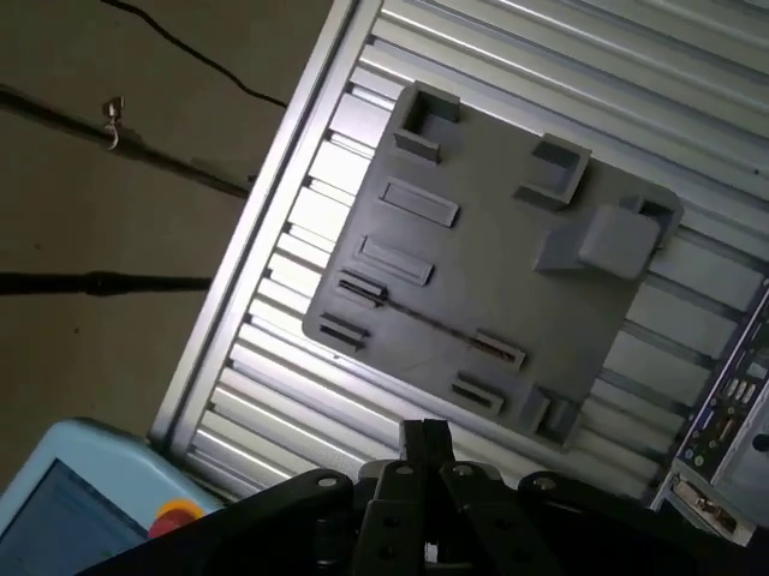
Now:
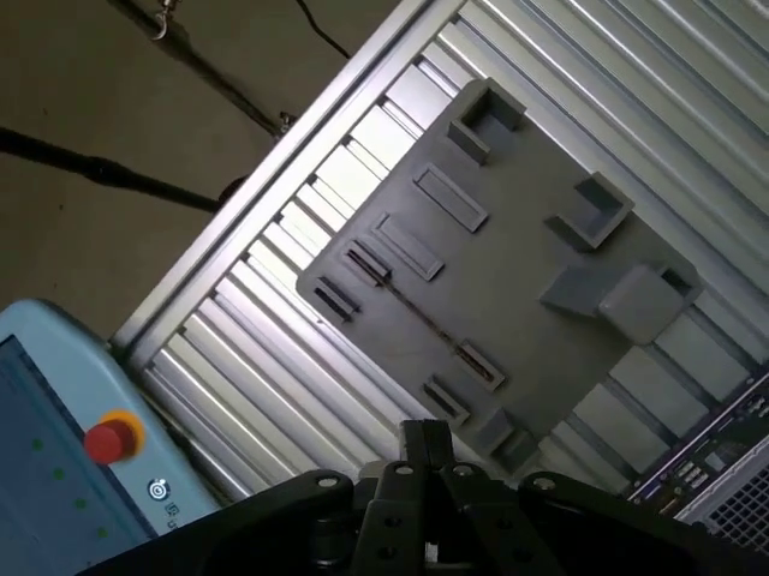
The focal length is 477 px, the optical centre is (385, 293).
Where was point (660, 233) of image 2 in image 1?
[628, 170]
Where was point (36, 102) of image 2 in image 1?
[28, 242]
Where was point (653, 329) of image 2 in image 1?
[638, 261]
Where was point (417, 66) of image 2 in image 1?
[350, 93]
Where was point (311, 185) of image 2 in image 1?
[288, 232]
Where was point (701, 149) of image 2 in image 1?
[638, 80]
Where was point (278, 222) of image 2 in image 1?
[268, 277]
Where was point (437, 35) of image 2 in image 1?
[359, 59]
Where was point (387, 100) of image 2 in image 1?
[333, 132]
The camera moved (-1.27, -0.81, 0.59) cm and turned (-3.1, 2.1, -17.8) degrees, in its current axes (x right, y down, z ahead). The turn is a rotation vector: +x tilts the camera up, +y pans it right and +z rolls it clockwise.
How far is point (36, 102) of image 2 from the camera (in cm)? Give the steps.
Same point in image 1: (28, 242)
Lens distortion: small
Without the rotation = (28, 242) rotated by (3.1, -2.1, 17.8) degrees = (34, 100)
Parallax in x = 34 - 36 = -2 px, too small to triangulate
Depth by eye ≈ 122.3 cm
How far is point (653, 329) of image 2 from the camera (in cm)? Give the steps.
Same point in image 1: (638, 261)
Lens distortion: small
Without the rotation = (638, 261) rotated by (3.1, -2.1, 17.8) degrees = (618, 311)
Parallax in x = 618 - 653 = -35 px
Pixels from centre = 618 - 385 = 233 px
Depth = (focal length · move right - pixels from centre · move ahead) / parallax = (477 · (-1.27) - 233 · 0.59) / (-35) = (-605.79 - 137.47) / (-35) = -743.26 / (-35) = 21.2 cm
